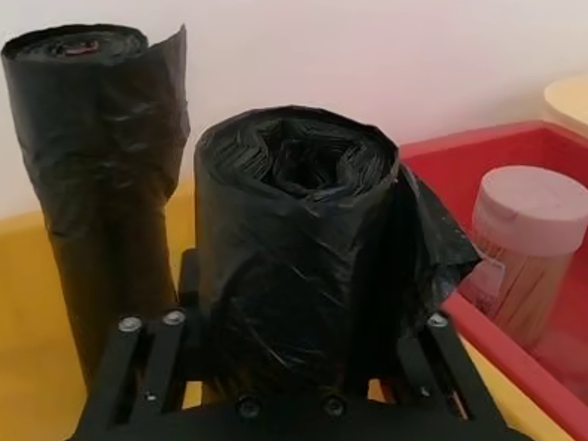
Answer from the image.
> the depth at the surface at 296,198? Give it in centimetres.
11.3
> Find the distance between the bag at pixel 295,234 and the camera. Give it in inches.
4.5
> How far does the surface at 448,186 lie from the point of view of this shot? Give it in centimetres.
37.8
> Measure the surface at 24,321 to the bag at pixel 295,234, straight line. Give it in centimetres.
23.6
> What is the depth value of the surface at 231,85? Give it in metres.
0.322
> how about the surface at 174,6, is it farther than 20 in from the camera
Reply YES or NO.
NO
